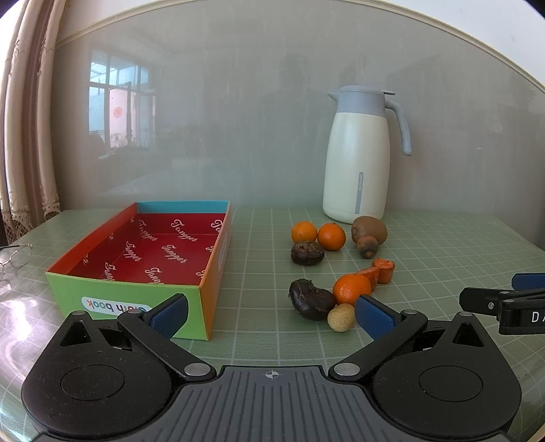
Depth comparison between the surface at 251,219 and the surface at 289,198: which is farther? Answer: The surface at 289,198.
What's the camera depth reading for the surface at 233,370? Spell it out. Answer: Sixty millimetres.
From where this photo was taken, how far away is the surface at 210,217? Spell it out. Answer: Four hundred two millimetres.
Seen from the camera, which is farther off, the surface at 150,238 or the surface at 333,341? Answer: The surface at 150,238.
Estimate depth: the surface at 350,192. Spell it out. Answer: Four hundred forty-eight millimetres.
